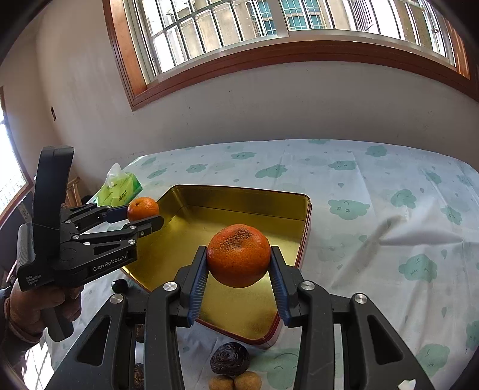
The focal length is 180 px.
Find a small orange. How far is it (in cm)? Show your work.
Position in the image: (238, 253)
Edges: (207, 256), (270, 256)
Apparent size = 270 - 207 = 63 px
Actual size ≈ 3.8 cm
Distance from the camera = focal length × actual size / apparent size = 180 × 3.8 / 63 = 10.9 cm
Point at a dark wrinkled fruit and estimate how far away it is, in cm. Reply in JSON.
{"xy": [230, 359], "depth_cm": 11.5}
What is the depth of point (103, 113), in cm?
85.8
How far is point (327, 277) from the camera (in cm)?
17.6
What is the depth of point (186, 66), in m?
0.572
